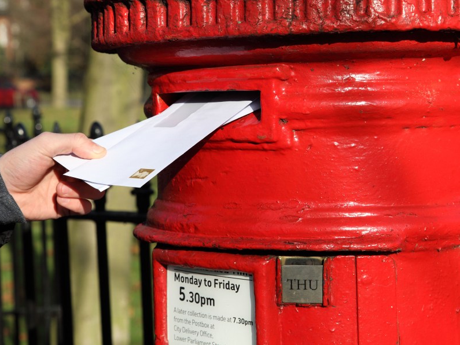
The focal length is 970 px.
Question: Checking: how far is the white envelope seen at (158, 138) from my camera right now? Round it. Tell me briefly.
Answer: Looking through the camera, the white envelope seen at (158, 138) is about 36 inches away.

